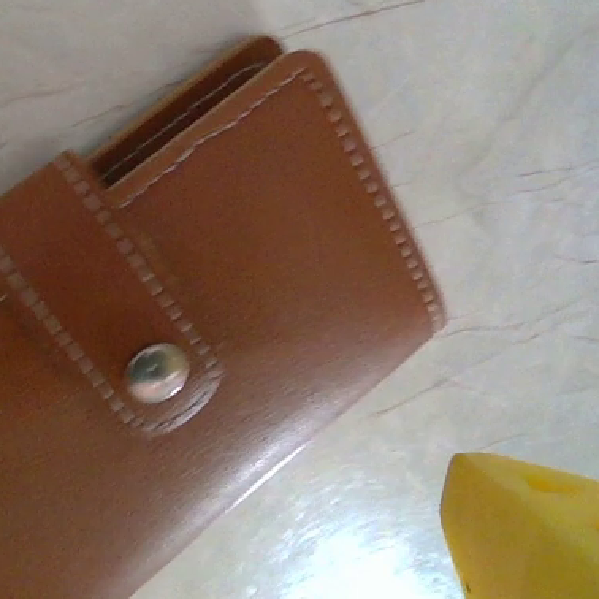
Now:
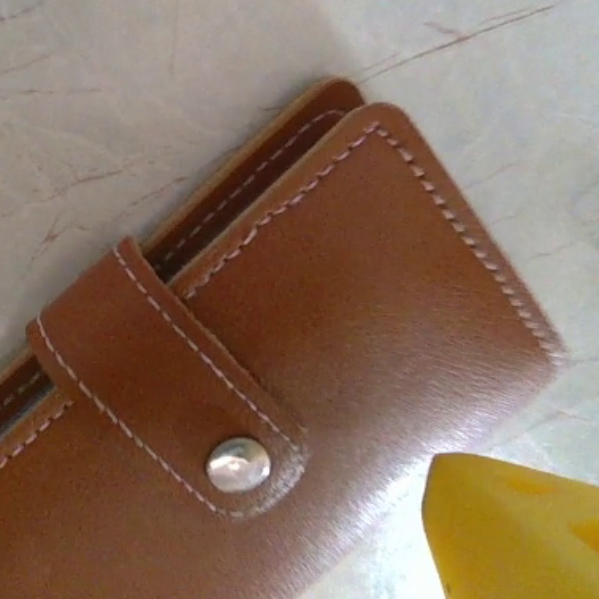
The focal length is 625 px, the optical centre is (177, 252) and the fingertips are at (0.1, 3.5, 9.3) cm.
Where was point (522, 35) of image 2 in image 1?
[416, 17]
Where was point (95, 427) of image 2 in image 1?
[21, 324]
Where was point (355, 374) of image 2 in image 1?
[268, 299]
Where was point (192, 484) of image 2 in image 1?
[109, 391]
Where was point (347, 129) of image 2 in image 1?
[277, 69]
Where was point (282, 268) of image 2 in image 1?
[212, 189]
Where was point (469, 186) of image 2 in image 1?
[374, 147]
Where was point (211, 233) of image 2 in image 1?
[150, 151]
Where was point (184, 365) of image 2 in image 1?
[115, 269]
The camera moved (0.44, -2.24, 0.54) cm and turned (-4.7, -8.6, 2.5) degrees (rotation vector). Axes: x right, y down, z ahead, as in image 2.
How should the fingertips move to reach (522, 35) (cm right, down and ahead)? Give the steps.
In image 1: (416, 17)
Lens distortion: small
Corrected for the turn = (416, 17) rotated by (4.7, 8.6, -2.5) degrees = (530, -77)
Shift in y = -77 - 35 = -112 px
Pixels from centre = -77 - 252 = -329 px
Depth = (focal length · move down - pixels from centre · move ahead) / shift = (625 · (-2.24) - (-329) · 0.54) / (-112) = (-1400 - (-177.66)) / (-112) = -1222.34 / (-112) = 10.9 cm
Right of the camera = (x - centre x) · depth / focal length = (522 - 177) · 10.9 / 625 = 6.0 cm
Down from the camera = (y - centre y) · depth / focal length = (35 - 252) · 10.9 / 625 = -3.8 cm
Offset = (right, down, depth) - fingertips = (6.0, -3.8, 10.9) - (0.1, 3.5, 9.3) = (5.9, -7.3, 1.6) cm
Would the fingertips close on that exact spot? no
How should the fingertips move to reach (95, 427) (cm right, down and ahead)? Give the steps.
In image 1: (21, 324)
Lens distortion: small
Corrected for the turn = (21, 324) rotated by (4.7, 8.6, -2.5) degrees = (120, 276)
Shift in y = 276 - 427 = -151 px
Pixels from centre = 276 - 252 = 24 px
Depth = (focal length · move down - pixels from centre · move ahead) / shift = (625 · (-2.24) - 24 · 0.54) / (-151) = (-1400 - 12.96) / (-151) = -1412.96 / (-151) = 9.4 cm
Right of the camera = (x - centre x) · depth / focal length = (95 - 177) · 9.4 / 625 = -1.2 cm
Down from the camera = (y - centre y) · depth / focal length = (427 - 252) · 9.4 / 625 = 2.6 cm
Offset = (right, down, depth) - fingertips = (-1.2, 2.6, 9.4) - (0.1, 3.5, 9.3) = (-1.3, -0.9, 0.1) cm
Would the fingertips close on that exact spot? yes
